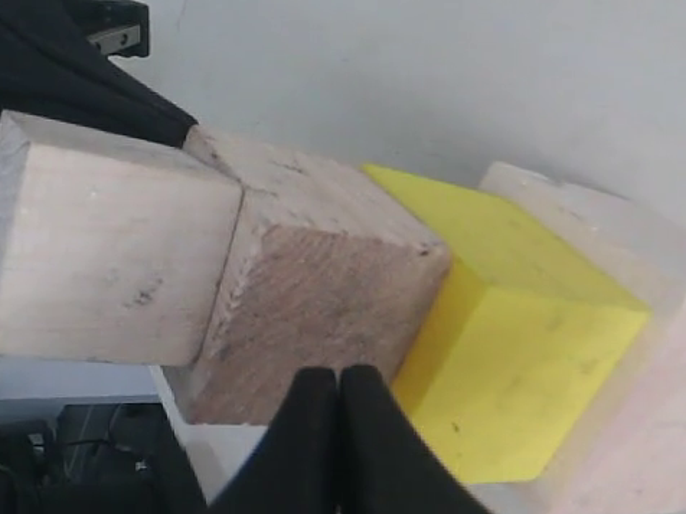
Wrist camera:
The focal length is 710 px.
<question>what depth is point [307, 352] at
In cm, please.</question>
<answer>15.2 centimetres</answer>
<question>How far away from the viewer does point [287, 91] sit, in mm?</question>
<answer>531 millimetres</answer>
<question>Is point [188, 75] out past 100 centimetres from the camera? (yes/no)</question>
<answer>no</answer>
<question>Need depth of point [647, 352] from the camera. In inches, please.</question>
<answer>7.5 inches</answer>
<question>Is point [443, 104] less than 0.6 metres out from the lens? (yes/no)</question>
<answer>yes</answer>
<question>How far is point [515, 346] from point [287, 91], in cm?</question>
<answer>39.7 centimetres</answer>
